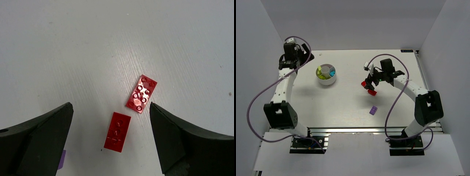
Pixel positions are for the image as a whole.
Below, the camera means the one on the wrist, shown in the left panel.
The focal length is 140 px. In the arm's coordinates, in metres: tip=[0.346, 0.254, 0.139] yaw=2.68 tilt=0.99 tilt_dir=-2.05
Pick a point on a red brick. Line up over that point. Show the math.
Red brick: at (117, 131)
Going straight down, the gripper lands at: (111, 105)
Gap right in the image ≈ 0.010 m
Gap up in the image ≈ -0.045 m
Image right, in the arm's axes = (cos(yaw), sin(yaw)) = (cos(2.68), sin(2.68)) = (-0.895, 0.445)
Image up, in the arm's axes = (-sin(yaw), cos(yaw)) = (-0.445, -0.895)
Move = gap right × image right + gap up × image up = 0.010 × (-0.895, 0.445) + (-0.045) × (-0.445, -0.895) = (0.011, 0.045) m
New position = tip + move = (0.346, 0.254) + (0.011, 0.045) = (0.357, 0.299) m
Length of the move = √(0.011² + 0.045²) = 0.046 m
Lined up before moving (within 0.02 m)? 0.046 ≥ 0.02, so no
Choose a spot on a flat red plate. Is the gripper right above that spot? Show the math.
Flat red plate: at (141, 93)
Going straight down, the gripper lands at: (111, 105)
Gap right in the image ≈ 0.052 m
Gap up in the image ≈ 0.020 m
Image right, in the arm's axes = (cos(yaw), sin(yaw)) = (cos(2.68), sin(2.68)) = (-0.895, 0.445)
Image up, in the arm's axes = (-sin(yaw), cos(yaw)) = (-0.445, -0.895)
Move = gap right × image right + gap up × image up = 0.052 × (-0.895, 0.445) + 0.020 × (-0.445, -0.895) = (-0.055, 0.005) m
New position = tip + move = (0.346, 0.254) + (-0.055, 0.005) = (0.291, 0.259) m
Length of the move = √((-0.055)² + 0.005²) = 0.055 m
Lined up (within 0.02 m)? 0.055 ≥ 0.02, so no
